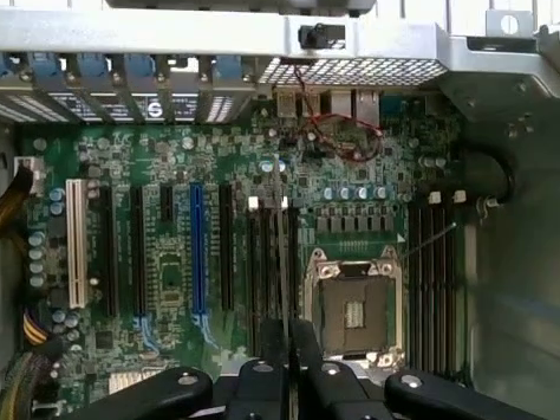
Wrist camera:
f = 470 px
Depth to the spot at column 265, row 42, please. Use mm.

187 mm

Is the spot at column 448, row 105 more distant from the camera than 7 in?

yes

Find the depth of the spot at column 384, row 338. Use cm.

36.4 cm

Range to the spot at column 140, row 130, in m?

0.324 m

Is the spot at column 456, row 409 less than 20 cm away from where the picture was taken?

yes

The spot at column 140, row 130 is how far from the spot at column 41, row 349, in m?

0.157 m

